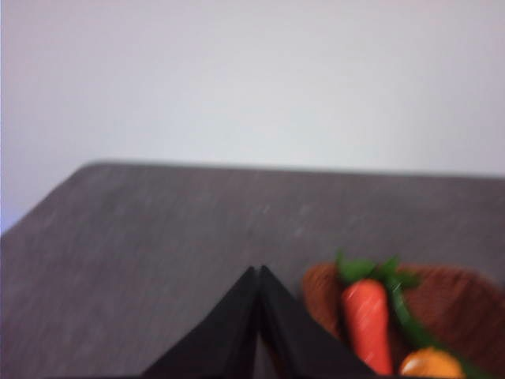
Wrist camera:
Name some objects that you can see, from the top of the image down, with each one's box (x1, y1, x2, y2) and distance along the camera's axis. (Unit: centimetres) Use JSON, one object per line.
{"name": "brown bowl", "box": [302, 263, 505, 378], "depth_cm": 37.9}
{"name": "green chili pepper", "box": [384, 278, 495, 379], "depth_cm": 33.9}
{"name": "red carrot", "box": [342, 279, 392, 375], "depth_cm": 32.9}
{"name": "orange fruit", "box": [399, 347, 465, 379], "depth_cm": 28.4}

